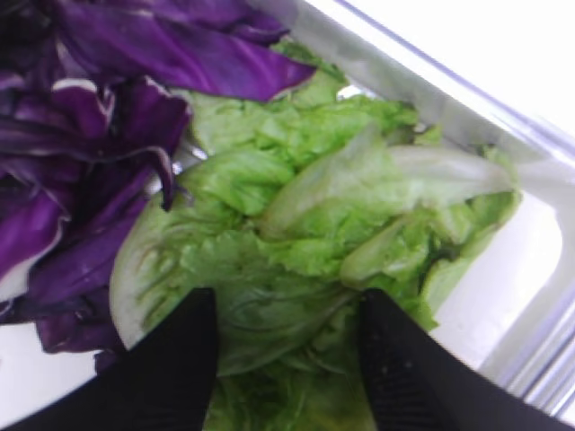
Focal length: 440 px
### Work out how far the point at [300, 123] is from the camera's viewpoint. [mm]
Estimated at 121 mm.

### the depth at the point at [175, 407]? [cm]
Depth: 6.7 cm.

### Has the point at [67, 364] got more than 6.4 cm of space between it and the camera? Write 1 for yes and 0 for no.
1

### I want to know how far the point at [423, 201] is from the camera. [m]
About 0.115 m from the camera.

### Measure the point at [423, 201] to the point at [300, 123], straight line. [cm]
Looks like 3.9 cm.

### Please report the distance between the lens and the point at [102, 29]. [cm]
That's 11.2 cm.

